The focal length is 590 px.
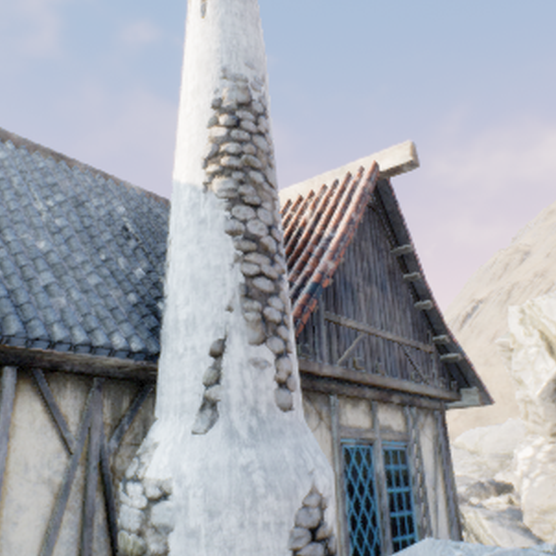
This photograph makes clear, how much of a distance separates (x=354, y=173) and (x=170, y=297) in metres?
3.95

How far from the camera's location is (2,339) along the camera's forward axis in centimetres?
390

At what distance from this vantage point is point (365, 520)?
6540 millimetres

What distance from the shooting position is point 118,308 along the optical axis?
5175mm

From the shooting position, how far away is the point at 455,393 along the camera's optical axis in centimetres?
876

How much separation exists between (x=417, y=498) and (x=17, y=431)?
5041mm

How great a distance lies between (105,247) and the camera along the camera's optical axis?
20.3 feet

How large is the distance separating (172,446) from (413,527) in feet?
13.5

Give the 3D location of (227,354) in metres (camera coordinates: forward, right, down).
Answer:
(4.65, -0.41, 0.58)

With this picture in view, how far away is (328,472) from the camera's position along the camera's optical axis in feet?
15.8

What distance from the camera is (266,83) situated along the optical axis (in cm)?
593

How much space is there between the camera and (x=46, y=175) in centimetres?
682

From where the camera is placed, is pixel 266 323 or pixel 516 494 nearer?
pixel 266 323

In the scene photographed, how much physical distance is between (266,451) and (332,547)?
0.88m

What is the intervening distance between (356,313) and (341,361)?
0.76 meters

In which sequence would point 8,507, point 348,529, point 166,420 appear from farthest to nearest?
point 348,529 > point 166,420 > point 8,507

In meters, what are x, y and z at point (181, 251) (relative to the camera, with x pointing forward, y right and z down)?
(5.09, -0.85, -0.25)

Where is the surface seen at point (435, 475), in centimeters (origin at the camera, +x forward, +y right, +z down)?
(806, 204, 256)

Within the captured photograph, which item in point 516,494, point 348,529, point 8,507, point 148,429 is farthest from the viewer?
point 516,494

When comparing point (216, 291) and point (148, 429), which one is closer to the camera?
point (216, 291)

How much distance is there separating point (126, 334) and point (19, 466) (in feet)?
4.12

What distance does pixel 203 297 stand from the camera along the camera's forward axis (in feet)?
15.8

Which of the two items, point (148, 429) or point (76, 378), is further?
point (148, 429)
